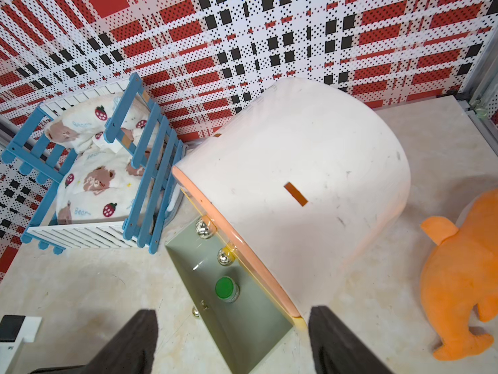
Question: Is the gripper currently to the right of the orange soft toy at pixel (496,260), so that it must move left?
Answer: no

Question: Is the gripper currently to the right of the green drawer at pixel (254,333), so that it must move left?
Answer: no

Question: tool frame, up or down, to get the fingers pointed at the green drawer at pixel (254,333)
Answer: down

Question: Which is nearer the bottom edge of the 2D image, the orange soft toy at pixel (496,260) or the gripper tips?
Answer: the gripper tips

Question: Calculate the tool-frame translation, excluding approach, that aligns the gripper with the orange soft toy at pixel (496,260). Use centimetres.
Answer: right by 30.7 centimetres; down by 9.0 centimetres

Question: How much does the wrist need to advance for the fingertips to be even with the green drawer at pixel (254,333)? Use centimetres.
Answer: about 16.8 centimetres

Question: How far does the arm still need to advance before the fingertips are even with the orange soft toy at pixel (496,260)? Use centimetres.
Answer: about 14.2 centimetres

